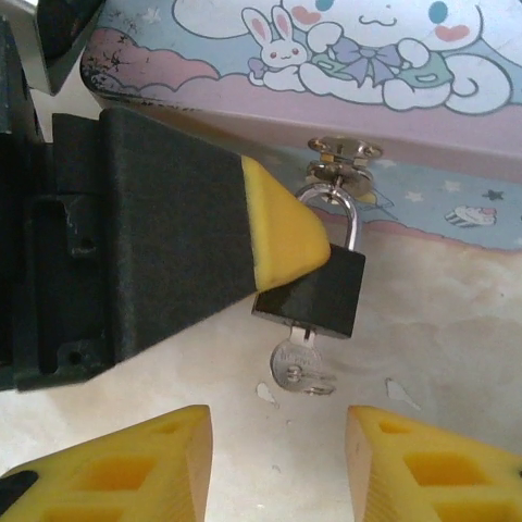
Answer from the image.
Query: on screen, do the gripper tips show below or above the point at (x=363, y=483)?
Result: Above.
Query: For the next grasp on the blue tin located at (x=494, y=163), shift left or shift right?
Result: Right.
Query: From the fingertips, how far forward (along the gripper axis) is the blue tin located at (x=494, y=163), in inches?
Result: 1.9 inches.
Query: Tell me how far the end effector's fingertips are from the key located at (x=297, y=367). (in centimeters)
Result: 4.1 centimeters.
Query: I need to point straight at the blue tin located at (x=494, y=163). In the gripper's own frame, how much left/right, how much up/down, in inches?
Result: 2.4 inches right, 1.8 inches up.
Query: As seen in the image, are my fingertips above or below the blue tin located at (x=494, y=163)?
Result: Below.
